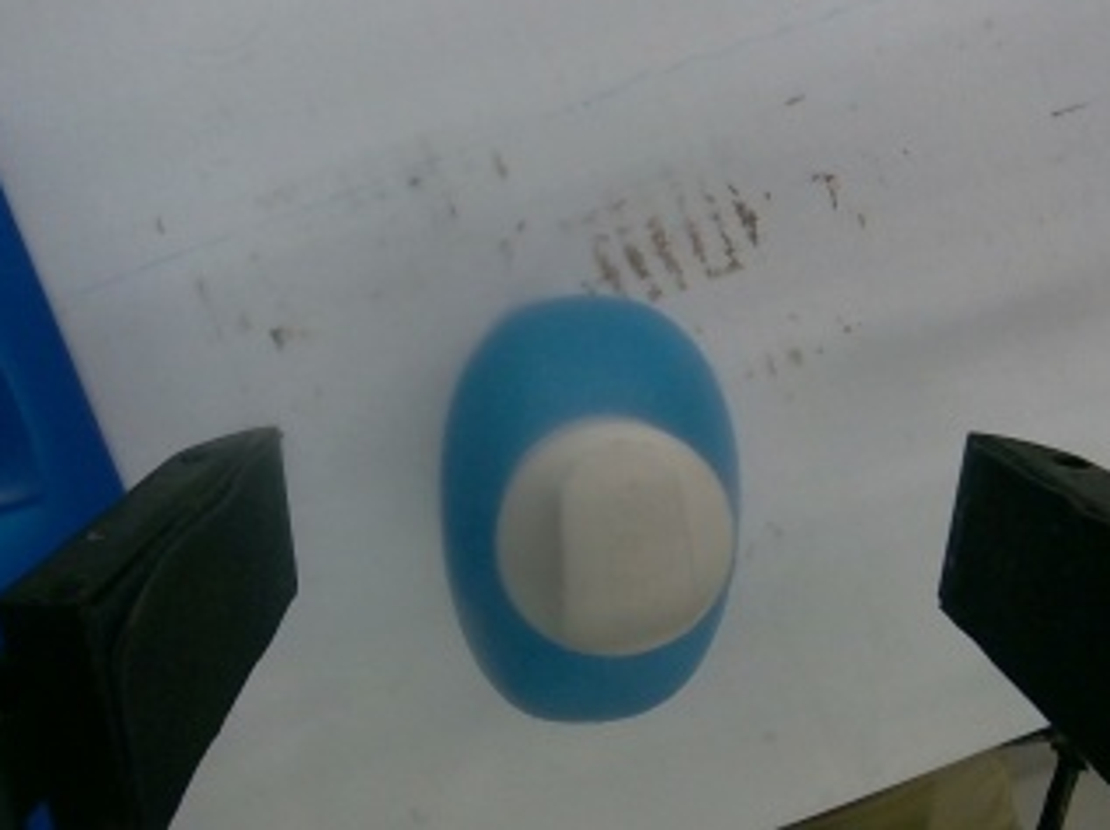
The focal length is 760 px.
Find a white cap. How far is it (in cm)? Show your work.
Location: (614, 520)
Endpoints: (498, 537), (733, 537)
Size in pixels = 733 - 498 = 235 px
Physical size ≈ 3.2 cm
Depth = focal length · physical size / size in pixels = 760 · 3.2 / 235 = 10.3 cm
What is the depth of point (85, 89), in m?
0.27
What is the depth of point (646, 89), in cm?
28.2
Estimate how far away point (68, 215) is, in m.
0.28
